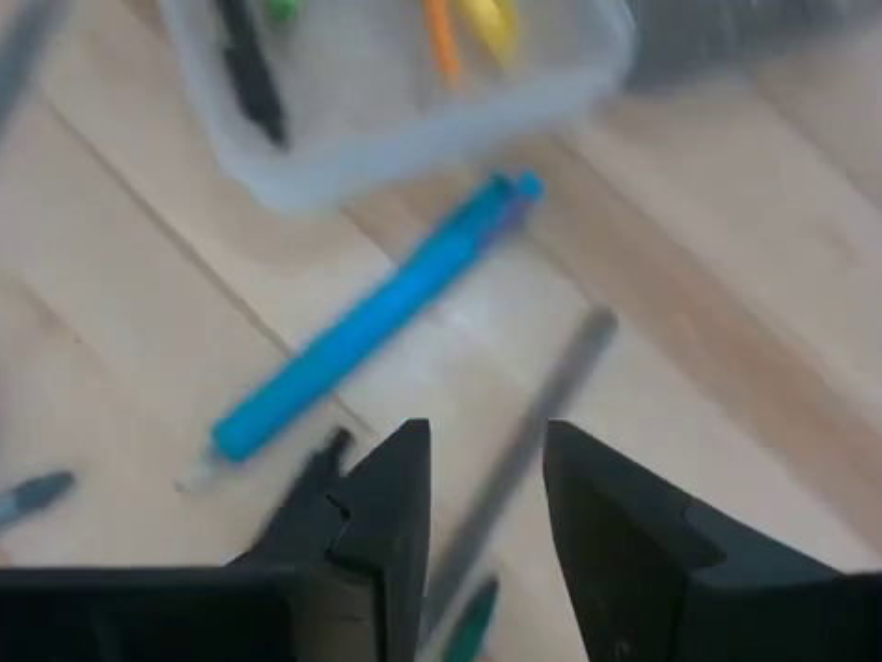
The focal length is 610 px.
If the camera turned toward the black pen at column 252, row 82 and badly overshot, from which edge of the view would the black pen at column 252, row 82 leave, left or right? Right
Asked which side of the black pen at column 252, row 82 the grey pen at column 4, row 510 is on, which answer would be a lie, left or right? Right
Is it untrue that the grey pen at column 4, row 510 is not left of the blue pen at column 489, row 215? Yes
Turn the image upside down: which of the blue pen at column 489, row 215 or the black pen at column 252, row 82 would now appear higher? The blue pen
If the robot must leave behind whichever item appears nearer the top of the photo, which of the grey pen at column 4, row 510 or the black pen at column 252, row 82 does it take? The grey pen
